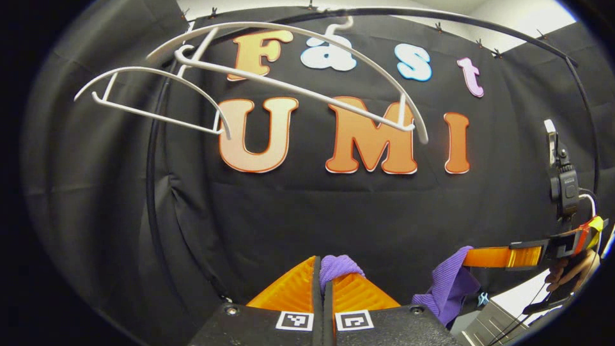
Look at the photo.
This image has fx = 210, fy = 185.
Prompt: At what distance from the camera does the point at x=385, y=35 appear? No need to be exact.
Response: The point at x=385, y=35 sits about 673 millimetres away.

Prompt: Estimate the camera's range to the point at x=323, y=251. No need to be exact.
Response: 700 millimetres or so.

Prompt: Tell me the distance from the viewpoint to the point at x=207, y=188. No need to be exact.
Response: Its depth is about 760 millimetres.

